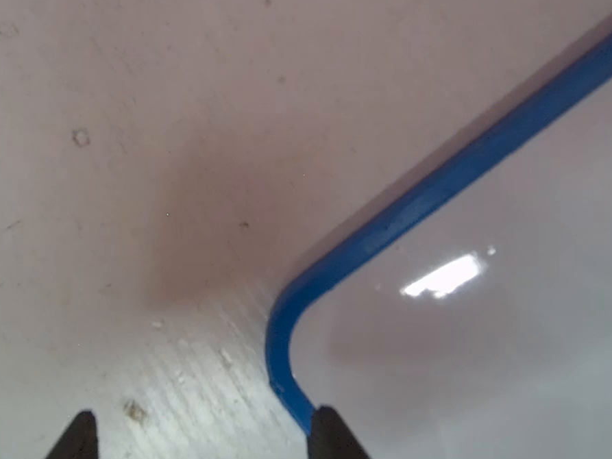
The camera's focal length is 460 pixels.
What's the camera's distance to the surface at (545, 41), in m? 0.109 metres.
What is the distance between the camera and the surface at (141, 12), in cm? 10.0 centimetres.
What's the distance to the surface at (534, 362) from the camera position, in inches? 5.0 inches.
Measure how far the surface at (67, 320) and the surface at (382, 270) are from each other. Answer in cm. 8.3 centimetres.
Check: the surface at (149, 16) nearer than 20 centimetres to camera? Yes.
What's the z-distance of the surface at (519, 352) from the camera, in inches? 5.0 inches.
